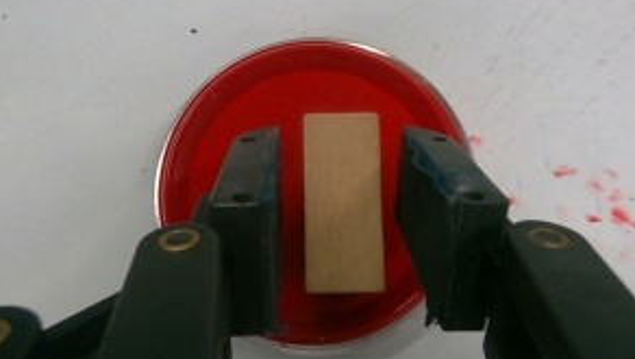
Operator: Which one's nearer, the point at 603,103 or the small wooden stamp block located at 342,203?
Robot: the small wooden stamp block located at 342,203
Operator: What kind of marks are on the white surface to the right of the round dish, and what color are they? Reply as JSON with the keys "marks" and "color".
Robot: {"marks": "smudges", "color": "red"}
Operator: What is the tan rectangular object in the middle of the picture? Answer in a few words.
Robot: a wooden block
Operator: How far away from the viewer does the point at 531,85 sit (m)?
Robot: 0.134 m
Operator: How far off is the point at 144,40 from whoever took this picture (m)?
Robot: 0.143 m
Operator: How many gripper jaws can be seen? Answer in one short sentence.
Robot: There are two gripper jaws.
